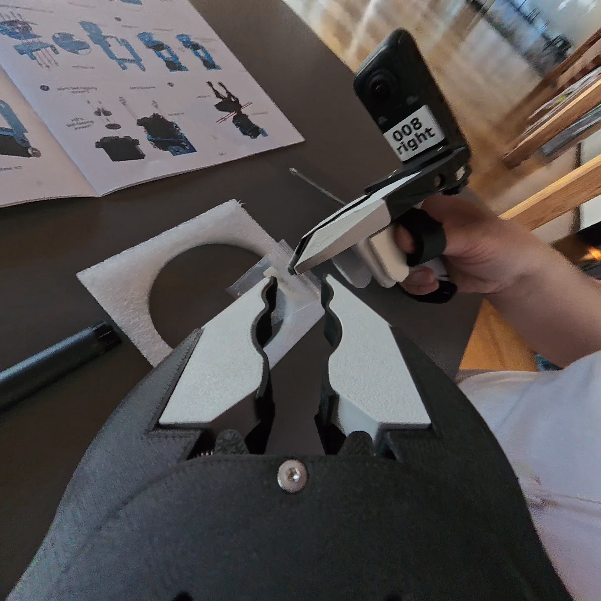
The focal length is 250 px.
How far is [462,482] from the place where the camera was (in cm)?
5.2

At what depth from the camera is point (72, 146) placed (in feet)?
0.58

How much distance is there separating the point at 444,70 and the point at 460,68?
68.5 centimetres

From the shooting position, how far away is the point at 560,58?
16.271 feet

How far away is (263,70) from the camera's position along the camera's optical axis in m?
0.30

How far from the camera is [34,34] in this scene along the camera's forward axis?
0.20 meters

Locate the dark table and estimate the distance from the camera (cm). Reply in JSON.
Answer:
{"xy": [325, 97], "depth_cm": 33.1}

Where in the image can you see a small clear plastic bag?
(252, 276)

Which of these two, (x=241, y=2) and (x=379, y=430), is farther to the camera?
(x=241, y=2)

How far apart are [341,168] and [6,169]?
271 mm

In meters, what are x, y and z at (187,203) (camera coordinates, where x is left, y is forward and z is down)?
(0.088, 0.198, -0.076)

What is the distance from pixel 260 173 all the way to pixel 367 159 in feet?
0.51

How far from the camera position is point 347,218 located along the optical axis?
0.15m

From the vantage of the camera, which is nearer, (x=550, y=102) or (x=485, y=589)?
(x=485, y=589)

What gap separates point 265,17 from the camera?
0.35m

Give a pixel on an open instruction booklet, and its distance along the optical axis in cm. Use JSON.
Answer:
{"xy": [130, 97], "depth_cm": 21.2}

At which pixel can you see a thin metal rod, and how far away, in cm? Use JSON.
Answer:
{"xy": [316, 186], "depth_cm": 25.4}

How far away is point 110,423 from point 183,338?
0.10 m

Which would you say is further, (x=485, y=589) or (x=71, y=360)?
(x=71, y=360)

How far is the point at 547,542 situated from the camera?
14.0 centimetres

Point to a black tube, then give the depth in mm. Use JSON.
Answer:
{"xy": [48, 361], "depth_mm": 123}

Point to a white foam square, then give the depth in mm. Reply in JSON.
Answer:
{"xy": [130, 276], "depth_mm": 152}

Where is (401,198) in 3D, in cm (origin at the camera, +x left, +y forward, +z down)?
(-6.0, 14.9, -6.0)
